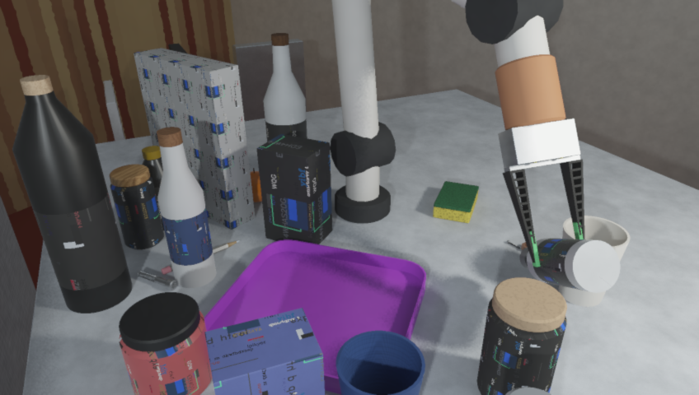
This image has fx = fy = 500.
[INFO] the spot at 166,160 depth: 65.6cm
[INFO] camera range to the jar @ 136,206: 78.2cm
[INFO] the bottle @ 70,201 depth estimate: 61.2cm
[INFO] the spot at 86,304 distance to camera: 68.0cm
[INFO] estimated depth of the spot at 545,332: 48.1cm
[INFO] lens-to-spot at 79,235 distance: 63.4cm
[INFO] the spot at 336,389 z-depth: 56.1cm
